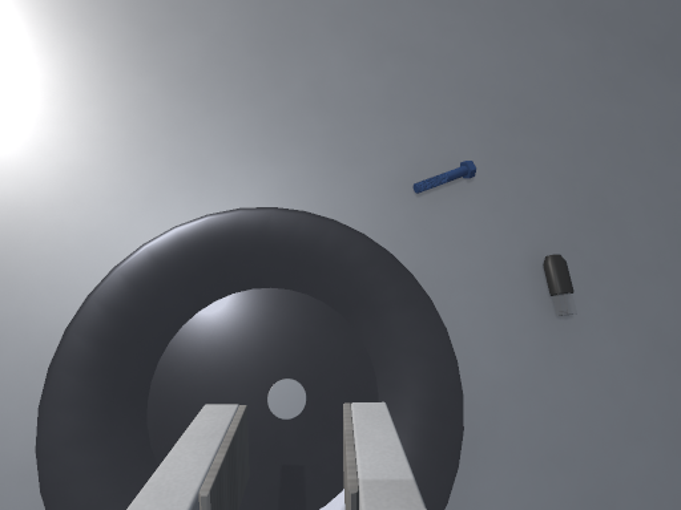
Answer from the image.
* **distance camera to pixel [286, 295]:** 0.279 metres
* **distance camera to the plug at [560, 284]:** 0.307 metres
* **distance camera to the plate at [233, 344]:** 0.265 metres
